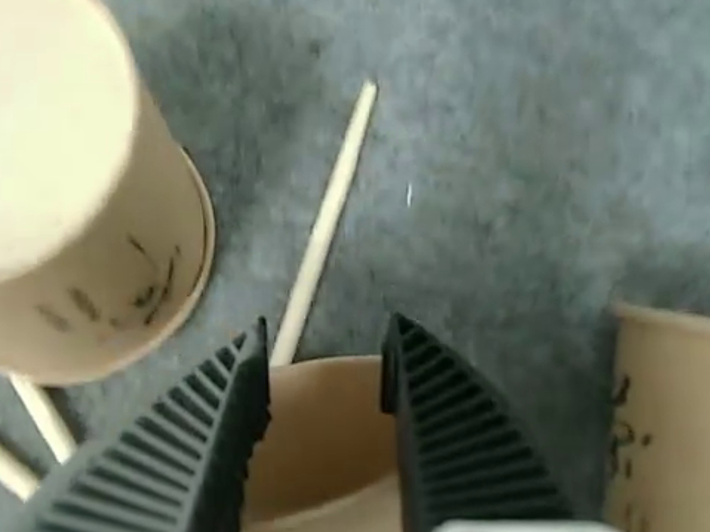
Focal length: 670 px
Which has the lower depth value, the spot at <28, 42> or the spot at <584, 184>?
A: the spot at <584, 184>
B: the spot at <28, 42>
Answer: B: the spot at <28, 42>
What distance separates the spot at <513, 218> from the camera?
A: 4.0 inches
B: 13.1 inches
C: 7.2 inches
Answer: C: 7.2 inches
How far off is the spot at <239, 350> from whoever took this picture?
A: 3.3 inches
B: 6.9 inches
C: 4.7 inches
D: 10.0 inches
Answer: C: 4.7 inches
